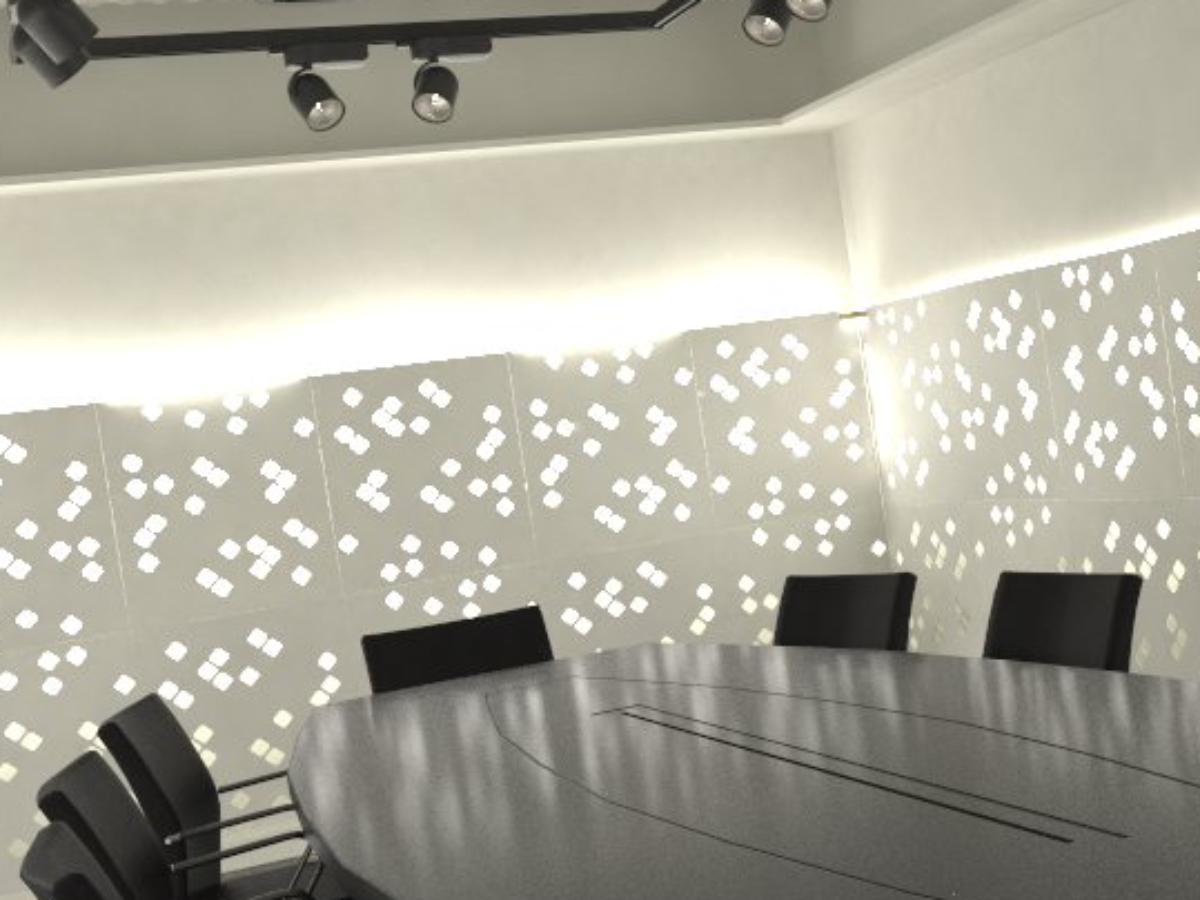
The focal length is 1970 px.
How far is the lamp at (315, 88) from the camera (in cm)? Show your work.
Edges: (325, 42), (325, 130)
True size: about 19.5 cm
Size in pixels = 130 - 42 = 88 px
Depth = focal length * true size / size in pixels = 1970 * 19.5 / 88 = 436.5 cm
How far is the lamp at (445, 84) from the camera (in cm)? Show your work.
Edges: (441, 37), (441, 123)
True size: about 19.6 cm
Size in pixels = 123 - 37 = 86 px
Depth = focal length * true size / size in pixels = 1970 * 19.6 / 86 = 449.0 cm
